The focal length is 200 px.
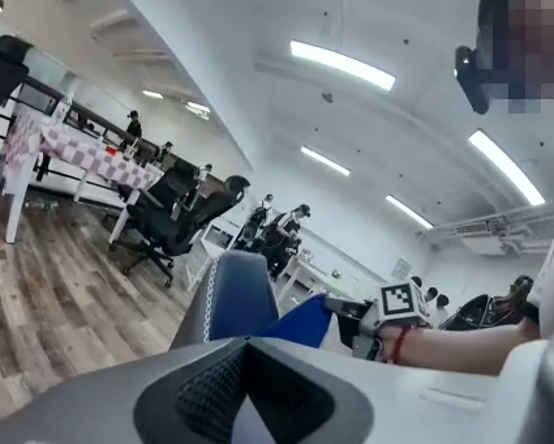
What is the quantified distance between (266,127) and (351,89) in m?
2.61

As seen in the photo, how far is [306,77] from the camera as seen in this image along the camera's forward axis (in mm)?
3168

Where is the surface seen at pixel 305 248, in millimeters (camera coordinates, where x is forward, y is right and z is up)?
(5497, 808, -738)

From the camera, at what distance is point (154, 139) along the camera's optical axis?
5494mm

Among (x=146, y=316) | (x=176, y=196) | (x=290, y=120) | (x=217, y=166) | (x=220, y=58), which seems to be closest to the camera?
(x=146, y=316)

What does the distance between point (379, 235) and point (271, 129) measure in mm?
4156

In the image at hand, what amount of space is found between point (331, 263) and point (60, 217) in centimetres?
560.1

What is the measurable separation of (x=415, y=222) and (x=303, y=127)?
13.011ft

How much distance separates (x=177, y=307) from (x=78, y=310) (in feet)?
2.47

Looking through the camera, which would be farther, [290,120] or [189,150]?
[189,150]

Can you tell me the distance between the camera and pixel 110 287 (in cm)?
97.9

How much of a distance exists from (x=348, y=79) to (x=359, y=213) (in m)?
3.45

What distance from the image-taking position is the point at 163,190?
2072mm

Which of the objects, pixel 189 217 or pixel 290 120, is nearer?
pixel 189 217

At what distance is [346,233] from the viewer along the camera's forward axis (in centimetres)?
538.9

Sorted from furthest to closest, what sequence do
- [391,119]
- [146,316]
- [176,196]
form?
1. [391,119]
2. [176,196]
3. [146,316]

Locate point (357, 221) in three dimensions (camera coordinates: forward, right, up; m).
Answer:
(5.375, 2.231, 0.039)

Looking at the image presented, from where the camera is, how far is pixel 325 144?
476.2 cm

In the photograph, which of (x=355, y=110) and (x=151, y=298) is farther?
(x=355, y=110)

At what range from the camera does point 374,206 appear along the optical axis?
17.479 ft

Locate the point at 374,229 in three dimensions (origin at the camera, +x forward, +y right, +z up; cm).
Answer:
(530.6, 270.8, -16.6)

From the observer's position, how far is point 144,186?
4.769 feet

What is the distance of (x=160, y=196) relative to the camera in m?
2.05
